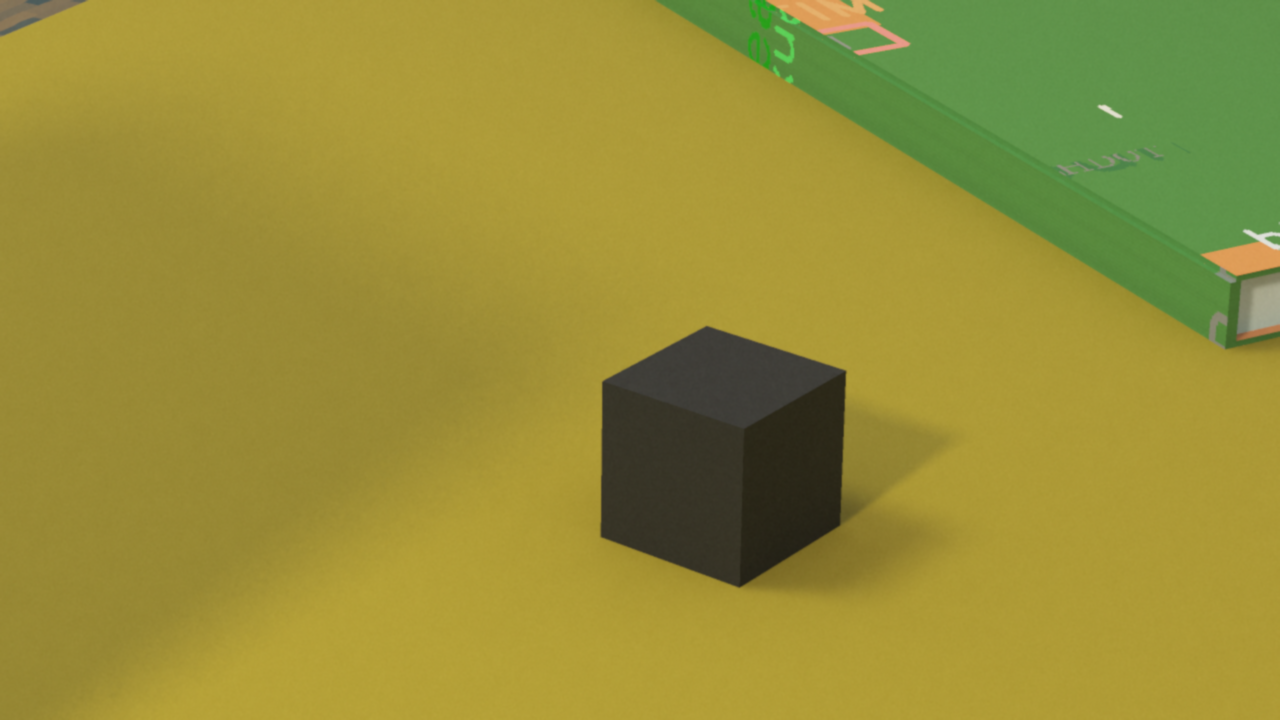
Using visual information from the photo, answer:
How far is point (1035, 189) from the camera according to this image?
0.61 m

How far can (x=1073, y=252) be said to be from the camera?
1.997 ft

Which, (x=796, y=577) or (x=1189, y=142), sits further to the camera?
(x=1189, y=142)

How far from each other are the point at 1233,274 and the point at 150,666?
0.594ft

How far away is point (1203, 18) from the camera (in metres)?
0.68

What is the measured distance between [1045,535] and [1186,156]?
11.5 centimetres

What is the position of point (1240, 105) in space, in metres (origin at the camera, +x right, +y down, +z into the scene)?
(0.099, -0.042, 0.638)

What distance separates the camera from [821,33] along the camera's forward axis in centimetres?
66.7

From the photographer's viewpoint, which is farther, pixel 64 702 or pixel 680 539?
pixel 680 539

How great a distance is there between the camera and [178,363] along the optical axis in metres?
0.57

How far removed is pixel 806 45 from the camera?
67.1 cm

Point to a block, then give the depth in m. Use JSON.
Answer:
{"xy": [722, 454], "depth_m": 0.500}

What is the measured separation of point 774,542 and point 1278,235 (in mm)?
119

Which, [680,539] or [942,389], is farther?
[942,389]

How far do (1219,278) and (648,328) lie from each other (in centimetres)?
8.6

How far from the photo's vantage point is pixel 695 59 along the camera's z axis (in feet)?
2.26

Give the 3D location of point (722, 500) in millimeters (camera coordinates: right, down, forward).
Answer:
(11, 18, 503)

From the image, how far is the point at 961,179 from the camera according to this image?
2.080 ft
